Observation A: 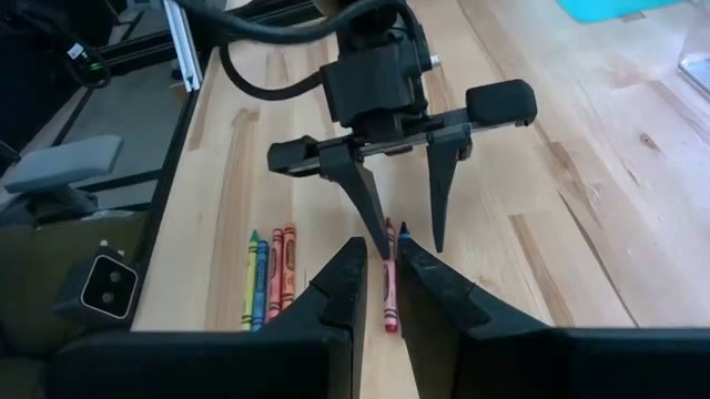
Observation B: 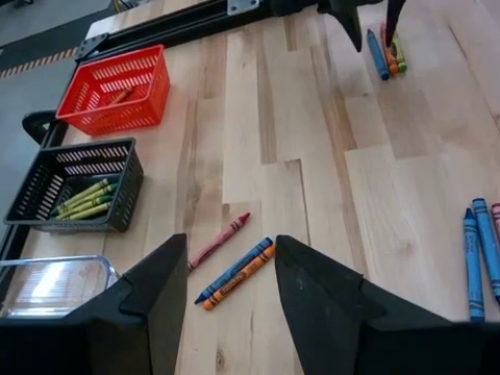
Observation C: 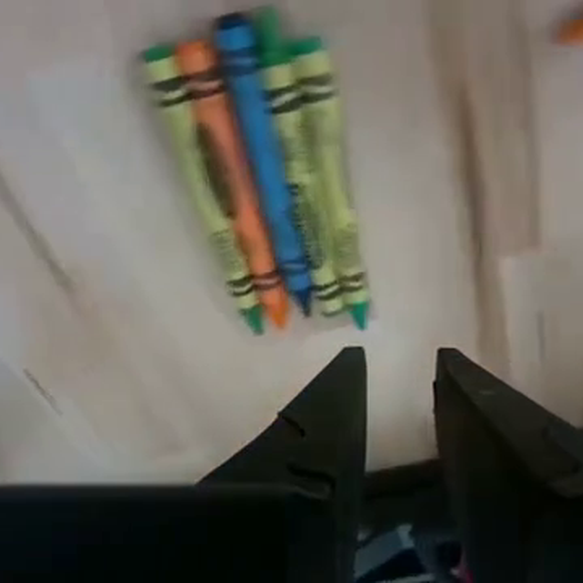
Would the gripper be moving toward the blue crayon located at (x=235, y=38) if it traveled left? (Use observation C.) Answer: yes
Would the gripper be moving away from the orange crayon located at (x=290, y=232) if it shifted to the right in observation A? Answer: yes
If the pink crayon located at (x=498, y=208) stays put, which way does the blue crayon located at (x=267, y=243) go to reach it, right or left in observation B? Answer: right
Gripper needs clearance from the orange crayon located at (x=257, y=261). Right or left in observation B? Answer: left
